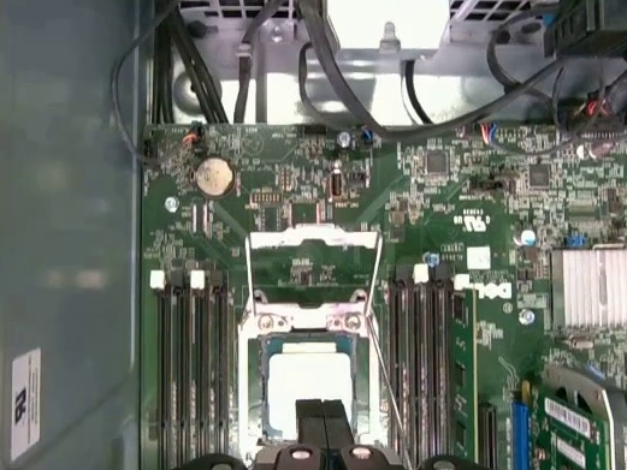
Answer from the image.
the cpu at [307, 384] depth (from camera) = 0.25 metres
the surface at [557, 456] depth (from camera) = 0.23 metres
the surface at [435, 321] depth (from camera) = 0.26 metres
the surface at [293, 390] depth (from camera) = 0.25 metres
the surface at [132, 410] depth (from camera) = 0.25 metres
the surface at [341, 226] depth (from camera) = 0.26 metres
